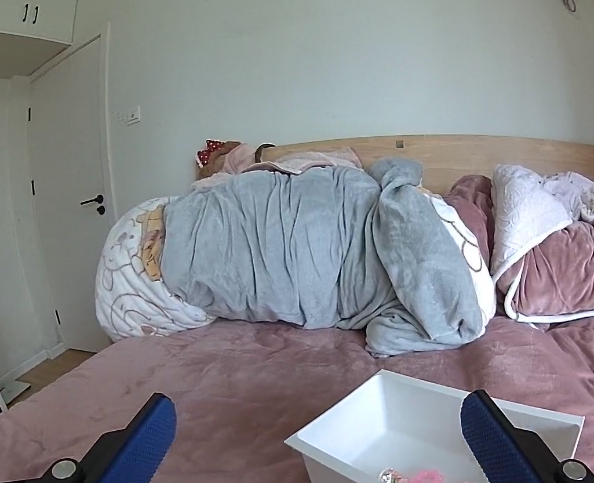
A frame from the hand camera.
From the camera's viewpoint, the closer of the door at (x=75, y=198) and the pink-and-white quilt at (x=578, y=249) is the pink-and-white quilt.
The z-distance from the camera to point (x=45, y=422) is 0.481m.
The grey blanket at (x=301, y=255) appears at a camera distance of 0.884m.
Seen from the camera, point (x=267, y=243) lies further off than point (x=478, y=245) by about 0.141m.
